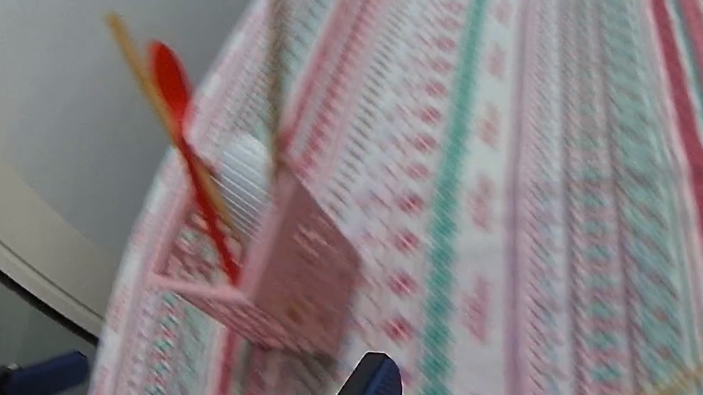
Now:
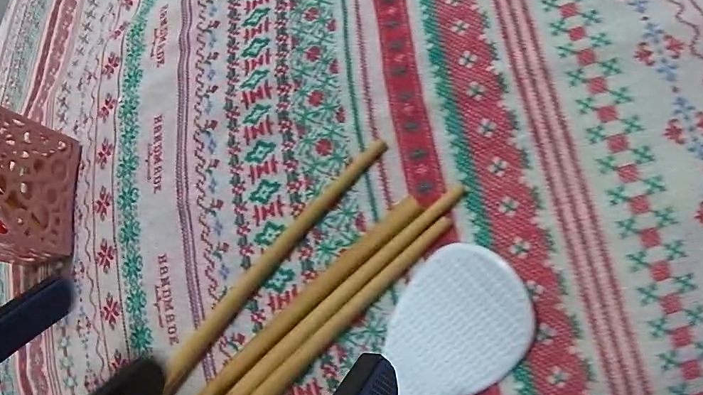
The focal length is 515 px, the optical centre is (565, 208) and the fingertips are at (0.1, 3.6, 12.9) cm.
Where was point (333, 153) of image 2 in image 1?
[672, 359]
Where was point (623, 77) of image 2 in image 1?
out of view
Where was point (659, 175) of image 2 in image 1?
out of view
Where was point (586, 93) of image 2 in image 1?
out of view
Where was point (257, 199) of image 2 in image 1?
[598, 378]
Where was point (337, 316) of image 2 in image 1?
out of view
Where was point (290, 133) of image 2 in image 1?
[633, 334]
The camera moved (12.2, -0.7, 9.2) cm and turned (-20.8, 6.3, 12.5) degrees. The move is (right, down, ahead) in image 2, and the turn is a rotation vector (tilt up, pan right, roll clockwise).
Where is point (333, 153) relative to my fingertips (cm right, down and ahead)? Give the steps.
In image 1: (672, 359)
Lens distortion: too large to triangulate
Depth ≈ 18.3 cm
Right of the camera ≈ -8.9 cm
Down from the camera ≈ -2.1 cm
From the fingertips = (right, down, depth) - fingertips = (-8.9, -2.1, 18.3) - (0.1, 3.6, 12.9) = (-9.0, -5.7, 5.4) cm
Between the fingers? no
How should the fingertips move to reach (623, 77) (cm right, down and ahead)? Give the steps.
In image 1: out of view, so can't triangulate
Depth ≈ 17.8 cm
Right of the camera ≈ 2.0 cm
Down from the camera ≈ -4.7 cm
From the fingertips = (right, down, depth) - fingertips = (2.0, -4.7, 17.8) - (0.1, 3.6, 12.9) = (1.9, -8.3, 4.9) cm
Between the fingers? no
